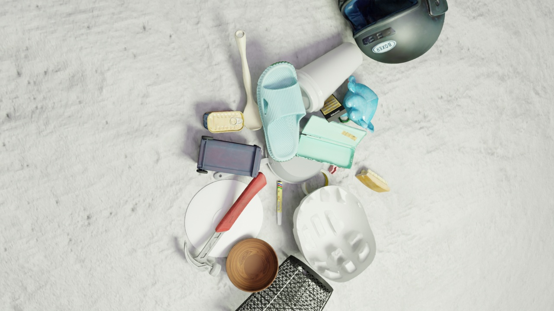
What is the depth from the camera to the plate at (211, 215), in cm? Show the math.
Edges: (184, 218), (263, 218)
True size across the line of sight ≈ 22.2 cm
Size in pixels = 263 - 184 = 79 px
Focal length ≈ 400 px
Depth = focal length * true size / size in pixels = 400 * 22.2 / 79 = 112.4 cm
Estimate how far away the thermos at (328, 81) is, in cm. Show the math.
Edges: (301, 92), (362, 56)
True size across the line of sight ≈ 20.0 cm
Size in pixels = sqrt((362 - 301)^2 + (92 - 56)^2) = 71 px
Depth = focal length * true size / size in pixels = 400 * 20.0 / 71 = 112.7 cm
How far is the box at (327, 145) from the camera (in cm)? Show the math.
Edges: (300, 134), (355, 150)
True size across the line of sight ≈ 16.3 cm
Size in pixels = sqrt((355 - 300)^2 + (150 - 134)^2) = 57 px
Depth = focal length * true size / size in pixels = 400 * 16.3 / 57 = 114.4 cm
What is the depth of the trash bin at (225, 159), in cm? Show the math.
Edges: (198, 153), (260, 164)
True size across the line of sight ≈ 16.4 cm
Size in pixels = sqrt((260 - 198)^2 + (164 - 153)^2) = 63 px
Depth = focal length * true size / size in pixels = 400 * 16.4 / 63 = 104.1 cm
